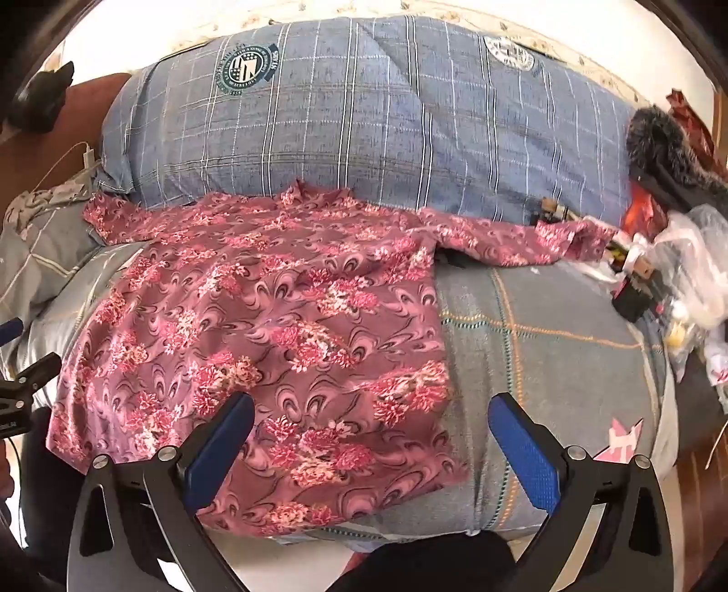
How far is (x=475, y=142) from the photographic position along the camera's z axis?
15.98 inches

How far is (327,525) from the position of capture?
0.135m

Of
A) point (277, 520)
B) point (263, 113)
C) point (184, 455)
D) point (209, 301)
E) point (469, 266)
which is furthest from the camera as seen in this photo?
point (263, 113)

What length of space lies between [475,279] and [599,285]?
8.94 inches

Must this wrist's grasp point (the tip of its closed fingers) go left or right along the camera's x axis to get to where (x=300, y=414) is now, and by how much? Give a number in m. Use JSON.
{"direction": "left", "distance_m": 0.047}

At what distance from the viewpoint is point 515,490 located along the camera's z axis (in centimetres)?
15.3

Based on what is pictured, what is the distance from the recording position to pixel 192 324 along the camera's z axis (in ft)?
0.757

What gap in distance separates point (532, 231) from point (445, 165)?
0.186m

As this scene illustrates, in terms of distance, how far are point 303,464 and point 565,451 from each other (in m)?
0.152

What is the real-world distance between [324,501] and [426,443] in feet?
0.262

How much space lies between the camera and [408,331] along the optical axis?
0.245 metres

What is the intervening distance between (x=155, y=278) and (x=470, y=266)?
39.6 centimetres

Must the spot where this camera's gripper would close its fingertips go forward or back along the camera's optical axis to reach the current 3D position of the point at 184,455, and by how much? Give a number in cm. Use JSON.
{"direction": "back", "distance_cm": 6.8}

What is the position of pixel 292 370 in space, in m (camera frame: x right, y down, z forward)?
(-0.057, 0.048, 0.205)

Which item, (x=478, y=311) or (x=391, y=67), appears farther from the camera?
(x=391, y=67)

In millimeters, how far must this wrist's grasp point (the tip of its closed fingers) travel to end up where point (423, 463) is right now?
77

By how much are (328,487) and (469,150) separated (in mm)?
513

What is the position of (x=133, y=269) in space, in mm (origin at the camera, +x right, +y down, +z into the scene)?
(-323, -52, 286)

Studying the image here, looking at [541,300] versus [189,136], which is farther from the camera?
[189,136]

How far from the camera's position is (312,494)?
144 mm

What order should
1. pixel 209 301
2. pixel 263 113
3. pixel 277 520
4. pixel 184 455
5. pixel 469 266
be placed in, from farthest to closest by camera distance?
1. pixel 263 113
2. pixel 469 266
3. pixel 209 301
4. pixel 277 520
5. pixel 184 455

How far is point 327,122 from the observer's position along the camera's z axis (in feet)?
1.361

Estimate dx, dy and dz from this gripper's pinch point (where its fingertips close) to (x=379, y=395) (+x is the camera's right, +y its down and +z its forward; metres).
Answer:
(0.008, 0.021, 0.047)

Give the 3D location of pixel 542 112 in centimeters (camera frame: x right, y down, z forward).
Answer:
(34.2, -37.9, 36.4)

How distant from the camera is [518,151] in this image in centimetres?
40.4

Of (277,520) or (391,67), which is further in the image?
(391,67)

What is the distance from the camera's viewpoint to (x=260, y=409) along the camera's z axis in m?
0.187
